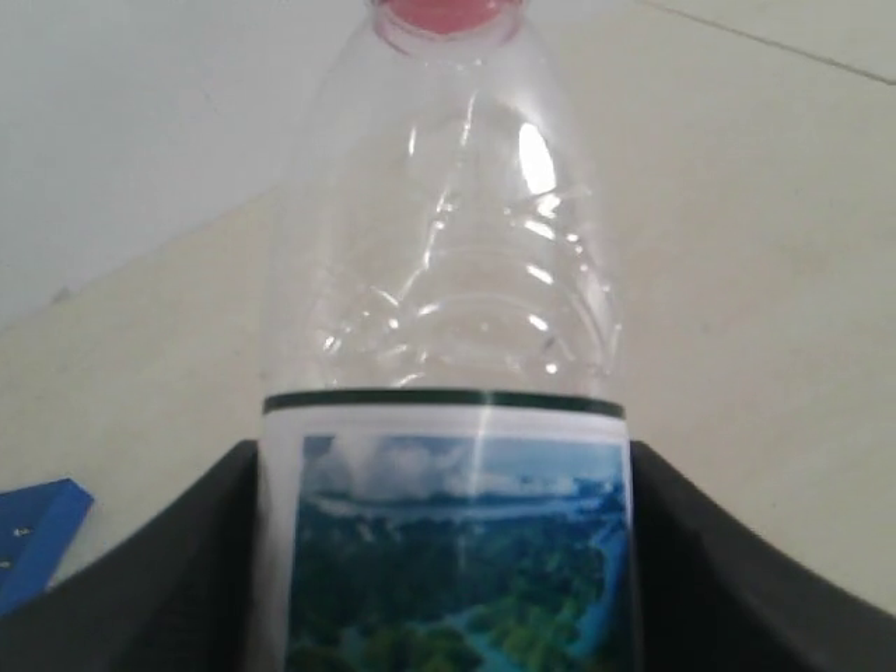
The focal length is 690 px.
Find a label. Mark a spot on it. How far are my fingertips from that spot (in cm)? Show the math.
Where the fingertips would meet: at (442, 488), depth ≈ 12.0 cm
Label: at (445, 531), depth ≈ 7.9 cm
Forward = object depth − fingertip depth = 7.9 − 12.0 = -4.1 cm
Right of the fingertips ≈ 0.1 cm
Down from the fingertips ≈ -0.6 cm
Straight-line distance = √(forward² + right² + down²) = √((-4.1)² + 0.1² + (-0.6)²) = 4.1 cm
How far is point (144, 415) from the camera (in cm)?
45.2
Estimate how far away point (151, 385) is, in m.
0.475
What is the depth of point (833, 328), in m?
0.305
